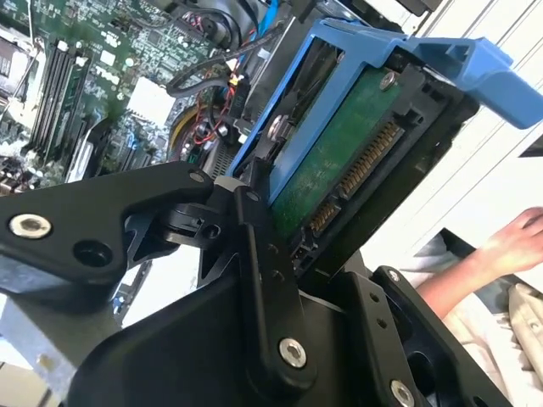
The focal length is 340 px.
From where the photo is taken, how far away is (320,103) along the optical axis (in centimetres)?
12.6

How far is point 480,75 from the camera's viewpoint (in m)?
0.074

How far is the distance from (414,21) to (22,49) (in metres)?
0.395

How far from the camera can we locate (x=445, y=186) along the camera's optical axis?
47.4 centimetres

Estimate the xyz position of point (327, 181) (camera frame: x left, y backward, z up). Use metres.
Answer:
(-0.018, -0.105, 0.007)

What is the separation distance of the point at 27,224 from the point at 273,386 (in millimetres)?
56

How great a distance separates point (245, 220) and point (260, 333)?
38mm

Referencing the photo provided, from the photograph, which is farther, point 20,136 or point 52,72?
point 20,136

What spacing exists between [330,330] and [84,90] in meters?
0.410

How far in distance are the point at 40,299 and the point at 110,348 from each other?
19 millimetres

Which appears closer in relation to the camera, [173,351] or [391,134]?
[173,351]

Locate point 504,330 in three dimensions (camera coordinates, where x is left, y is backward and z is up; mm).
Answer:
(-507, -720, -278)

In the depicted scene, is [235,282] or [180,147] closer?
[235,282]

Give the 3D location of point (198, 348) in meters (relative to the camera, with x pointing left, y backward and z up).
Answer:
(0.014, -0.065, -0.029)

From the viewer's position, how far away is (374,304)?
0.094 metres

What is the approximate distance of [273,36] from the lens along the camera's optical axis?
0.265m

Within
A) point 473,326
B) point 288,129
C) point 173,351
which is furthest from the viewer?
point 473,326

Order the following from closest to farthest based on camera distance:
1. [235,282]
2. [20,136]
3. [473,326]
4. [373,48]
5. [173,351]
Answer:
[173,351]
[235,282]
[373,48]
[20,136]
[473,326]

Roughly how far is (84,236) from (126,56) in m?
0.364

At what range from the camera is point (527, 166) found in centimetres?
55.4

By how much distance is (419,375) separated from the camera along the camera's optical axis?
0.098 m

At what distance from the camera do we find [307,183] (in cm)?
11.5

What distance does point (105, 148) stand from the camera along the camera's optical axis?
1.386ft
